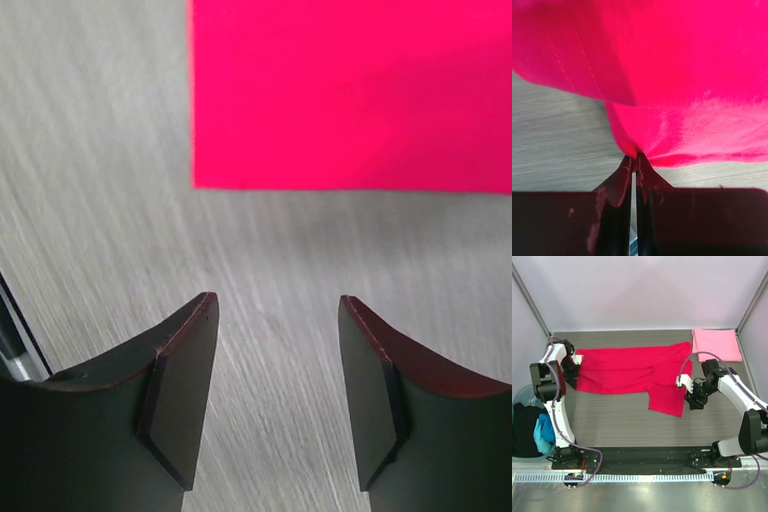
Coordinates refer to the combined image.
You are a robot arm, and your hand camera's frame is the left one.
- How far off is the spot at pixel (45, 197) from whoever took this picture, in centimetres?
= 22.8
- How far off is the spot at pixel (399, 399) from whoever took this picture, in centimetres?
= 7.2
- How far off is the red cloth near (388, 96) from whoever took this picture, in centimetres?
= 18.1
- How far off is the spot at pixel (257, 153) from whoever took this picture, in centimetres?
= 20.0
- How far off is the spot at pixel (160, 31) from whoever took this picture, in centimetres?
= 19.0
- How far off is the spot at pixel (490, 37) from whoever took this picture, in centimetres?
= 16.6
